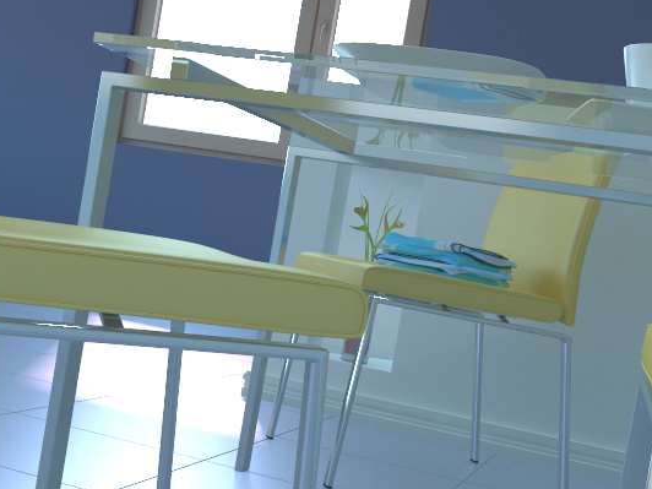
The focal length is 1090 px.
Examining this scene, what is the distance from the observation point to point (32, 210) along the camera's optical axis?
5.40 meters

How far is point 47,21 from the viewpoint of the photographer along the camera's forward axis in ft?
17.8

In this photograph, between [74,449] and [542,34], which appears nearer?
[74,449]

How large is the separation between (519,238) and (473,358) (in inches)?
17.4

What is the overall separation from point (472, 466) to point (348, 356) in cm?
47

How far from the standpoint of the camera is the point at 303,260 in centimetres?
212

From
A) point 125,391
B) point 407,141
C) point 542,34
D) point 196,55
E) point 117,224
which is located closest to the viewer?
point 196,55

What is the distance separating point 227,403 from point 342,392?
11.1 inches

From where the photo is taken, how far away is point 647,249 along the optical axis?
2.40 meters

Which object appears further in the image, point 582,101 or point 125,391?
point 125,391

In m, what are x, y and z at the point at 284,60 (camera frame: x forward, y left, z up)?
(1.11, 0.04, 0.19)

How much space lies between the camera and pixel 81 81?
5348mm

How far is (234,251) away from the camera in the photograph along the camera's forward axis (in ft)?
16.6

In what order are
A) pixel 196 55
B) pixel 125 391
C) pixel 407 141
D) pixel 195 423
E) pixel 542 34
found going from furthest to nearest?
pixel 542 34, pixel 125 391, pixel 195 423, pixel 407 141, pixel 196 55

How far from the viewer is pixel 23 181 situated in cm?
543

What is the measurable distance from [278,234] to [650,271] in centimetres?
98

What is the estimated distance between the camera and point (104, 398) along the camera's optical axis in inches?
89.4

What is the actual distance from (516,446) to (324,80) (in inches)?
58.1

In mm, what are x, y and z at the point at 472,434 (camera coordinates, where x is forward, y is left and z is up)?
(2293, -306, -399)

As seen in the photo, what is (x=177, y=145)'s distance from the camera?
206 inches

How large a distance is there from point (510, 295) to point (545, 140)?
85 centimetres

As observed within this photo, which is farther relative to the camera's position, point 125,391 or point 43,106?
point 43,106

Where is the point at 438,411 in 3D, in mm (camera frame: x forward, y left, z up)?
(2519, -258, -385)
